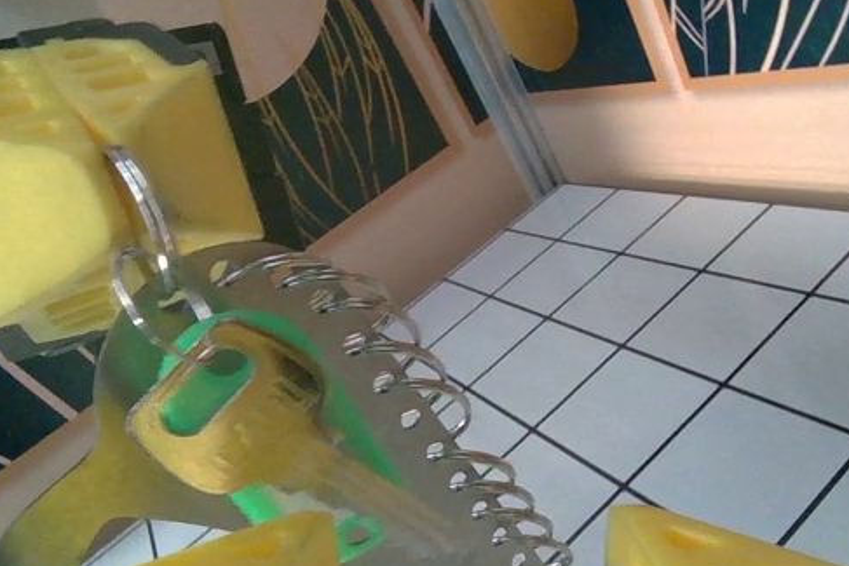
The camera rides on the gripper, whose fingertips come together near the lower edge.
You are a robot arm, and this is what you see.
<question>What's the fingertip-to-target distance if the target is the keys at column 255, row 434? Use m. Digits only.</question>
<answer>0.040</answer>
